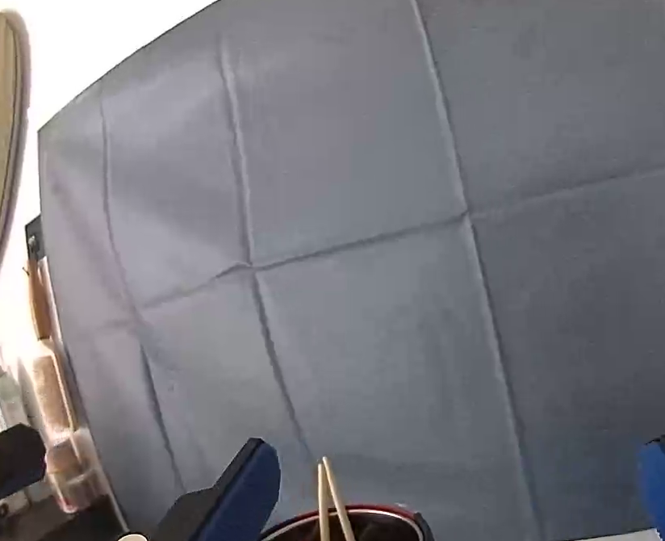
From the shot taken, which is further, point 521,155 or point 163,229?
point 163,229

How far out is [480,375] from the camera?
1.260 feet

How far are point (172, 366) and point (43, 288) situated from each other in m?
0.29

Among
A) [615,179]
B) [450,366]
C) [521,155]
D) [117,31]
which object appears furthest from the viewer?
[117,31]

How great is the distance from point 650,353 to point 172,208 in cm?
48.0

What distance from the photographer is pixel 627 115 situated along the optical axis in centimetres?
32.2

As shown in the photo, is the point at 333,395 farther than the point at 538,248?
Yes

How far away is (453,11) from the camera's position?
0.38 meters

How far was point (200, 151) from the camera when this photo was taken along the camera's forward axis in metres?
0.50

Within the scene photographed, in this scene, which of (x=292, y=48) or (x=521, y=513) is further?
(x=292, y=48)

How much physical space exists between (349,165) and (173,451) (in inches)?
15.43

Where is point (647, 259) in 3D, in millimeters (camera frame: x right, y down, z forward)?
(234, -12, 321)

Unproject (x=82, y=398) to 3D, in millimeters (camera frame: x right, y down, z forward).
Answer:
(-369, 169, 637)

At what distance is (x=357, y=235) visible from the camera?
424 millimetres

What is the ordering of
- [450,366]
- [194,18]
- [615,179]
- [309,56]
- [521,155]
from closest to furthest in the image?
[615,179] < [521,155] < [450,366] < [309,56] < [194,18]

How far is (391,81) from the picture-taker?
0.41 metres

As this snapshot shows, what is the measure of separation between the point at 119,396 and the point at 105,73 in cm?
41.2

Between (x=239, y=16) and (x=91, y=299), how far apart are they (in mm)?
385

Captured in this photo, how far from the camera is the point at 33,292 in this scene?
64.7 cm

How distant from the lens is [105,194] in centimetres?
57.7

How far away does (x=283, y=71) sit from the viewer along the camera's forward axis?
1.484ft

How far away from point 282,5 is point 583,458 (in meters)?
0.51

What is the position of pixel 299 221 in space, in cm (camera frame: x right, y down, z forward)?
(-3.1, -4.4, 44.9)
